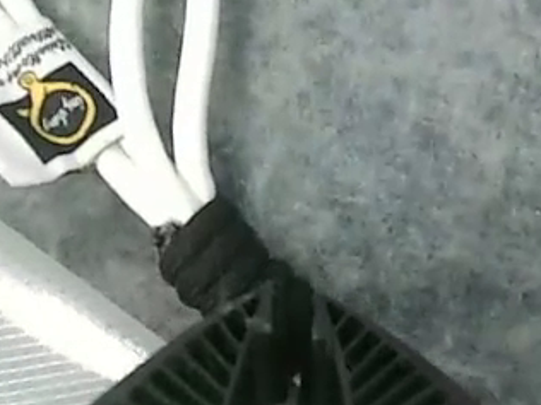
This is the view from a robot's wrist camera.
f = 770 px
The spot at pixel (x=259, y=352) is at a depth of 4.6 inches.
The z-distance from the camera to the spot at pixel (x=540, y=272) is 5.5 inches.
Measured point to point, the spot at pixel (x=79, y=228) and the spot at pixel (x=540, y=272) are 3.3 inches apart.
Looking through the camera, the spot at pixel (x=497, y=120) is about 5.6 inches away.
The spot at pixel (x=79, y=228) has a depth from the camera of 5.7 inches.
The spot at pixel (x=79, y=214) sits 5.7 inches from the camera.
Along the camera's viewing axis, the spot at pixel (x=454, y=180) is 5.6 inches out.
